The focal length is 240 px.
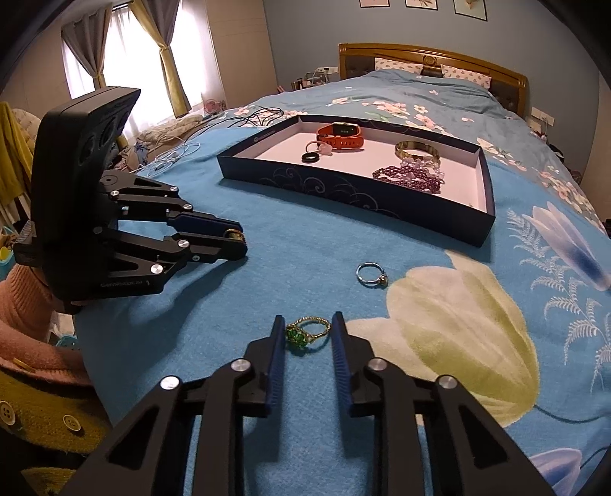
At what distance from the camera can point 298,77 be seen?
6.922 feet

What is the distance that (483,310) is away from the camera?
116 mm

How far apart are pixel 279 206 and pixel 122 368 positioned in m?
0.191

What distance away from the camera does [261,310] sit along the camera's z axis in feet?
0.462

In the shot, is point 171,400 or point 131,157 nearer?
point 171,400

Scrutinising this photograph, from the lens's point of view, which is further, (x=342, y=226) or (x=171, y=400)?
(x=342, y=226)

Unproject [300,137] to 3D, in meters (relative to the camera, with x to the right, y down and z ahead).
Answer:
(-0.010, -0.202, 0.337)

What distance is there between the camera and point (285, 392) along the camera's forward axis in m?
0.106

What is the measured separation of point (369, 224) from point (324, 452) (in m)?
0.160

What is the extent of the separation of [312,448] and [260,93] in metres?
3.034

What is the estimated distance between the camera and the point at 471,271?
0.446 feet

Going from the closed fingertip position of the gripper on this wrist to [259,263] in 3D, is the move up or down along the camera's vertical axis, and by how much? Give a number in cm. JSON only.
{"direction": "up", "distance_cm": 3.7}

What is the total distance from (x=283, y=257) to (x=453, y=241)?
0.133 meters

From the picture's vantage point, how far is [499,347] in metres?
0.097

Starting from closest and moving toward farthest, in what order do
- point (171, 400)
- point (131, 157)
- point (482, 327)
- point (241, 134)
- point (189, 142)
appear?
point (171, 400)
point (482, 327)
point (241, 134)
point (189, 142)
point (131, 157)

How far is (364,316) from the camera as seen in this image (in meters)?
0.130

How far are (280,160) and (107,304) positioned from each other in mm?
262

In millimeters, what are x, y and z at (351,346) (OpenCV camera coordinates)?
(19, 34, 92)

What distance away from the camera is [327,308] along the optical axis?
136mm

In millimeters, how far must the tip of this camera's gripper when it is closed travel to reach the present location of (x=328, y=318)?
13

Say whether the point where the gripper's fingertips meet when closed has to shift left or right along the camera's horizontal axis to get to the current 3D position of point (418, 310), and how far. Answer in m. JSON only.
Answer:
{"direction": "right", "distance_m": 0.065}

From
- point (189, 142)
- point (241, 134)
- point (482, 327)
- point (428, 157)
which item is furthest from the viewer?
point (189, 142)

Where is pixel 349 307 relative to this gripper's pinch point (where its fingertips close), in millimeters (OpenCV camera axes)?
(24, -11, 6)

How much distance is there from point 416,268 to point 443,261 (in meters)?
0.023

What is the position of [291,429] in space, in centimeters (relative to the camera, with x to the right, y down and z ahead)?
(-0.7, 7.9, 9.3)

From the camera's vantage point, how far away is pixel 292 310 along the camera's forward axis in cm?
13.9

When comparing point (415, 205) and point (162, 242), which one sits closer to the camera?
point (162, 242)
